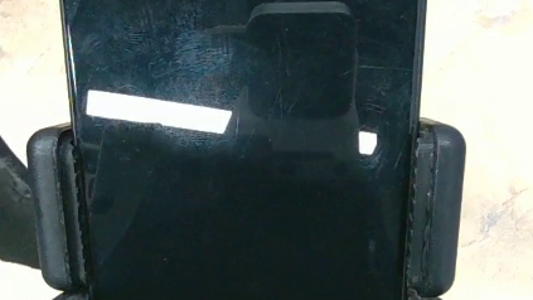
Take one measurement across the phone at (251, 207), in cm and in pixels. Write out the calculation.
Actual size ≈ 6.7 cm
Opposite edges: (85, 207), (408, 207)
Apparent size = 408 − 85 = 323 px
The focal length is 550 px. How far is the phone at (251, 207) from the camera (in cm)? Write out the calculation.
Distance from the camera = focal length × actual size / apparent size = 550 × 6.7 / 323 = 11.4 cm
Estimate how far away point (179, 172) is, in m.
0.112
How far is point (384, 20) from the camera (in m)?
0.102
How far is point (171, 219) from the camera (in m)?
0.115
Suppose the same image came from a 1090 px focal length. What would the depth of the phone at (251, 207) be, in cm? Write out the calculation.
Distance from the camera = focal length × actual size / apparent size = 1090 × 6.7 / 323 = 22.6 cm
